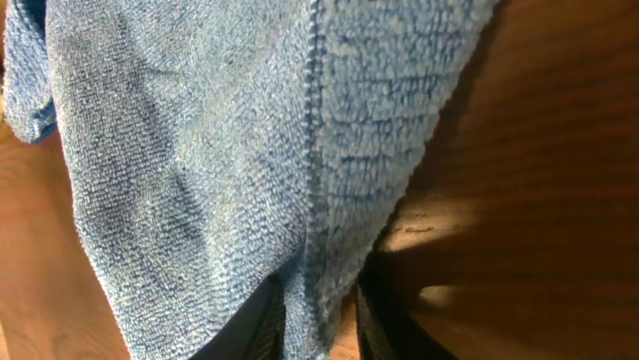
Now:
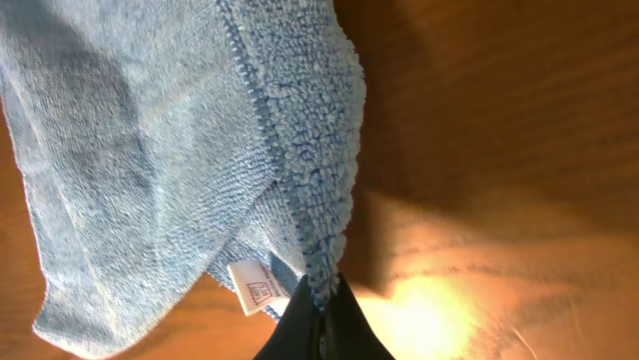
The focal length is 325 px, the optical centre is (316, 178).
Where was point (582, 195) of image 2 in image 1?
out of view
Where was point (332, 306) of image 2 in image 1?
on the gripper
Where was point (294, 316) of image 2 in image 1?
on the gripper
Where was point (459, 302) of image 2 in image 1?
out of view
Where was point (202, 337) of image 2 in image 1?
out of view
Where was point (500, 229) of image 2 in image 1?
out of view
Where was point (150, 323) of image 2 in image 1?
out of view
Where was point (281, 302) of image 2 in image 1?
out of view
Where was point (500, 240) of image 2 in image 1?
out of view
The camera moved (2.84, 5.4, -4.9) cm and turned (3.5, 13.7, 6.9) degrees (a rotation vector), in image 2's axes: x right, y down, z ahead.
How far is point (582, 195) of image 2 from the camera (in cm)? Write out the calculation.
Match in image 1: out of view, so can't triangulate
Depth by eye ≈ 9.7 cm
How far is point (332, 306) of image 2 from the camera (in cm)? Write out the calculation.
Match in image 1: it moves with the camera, so can't triangulate
Depth by eye ≈ 7.4 cm
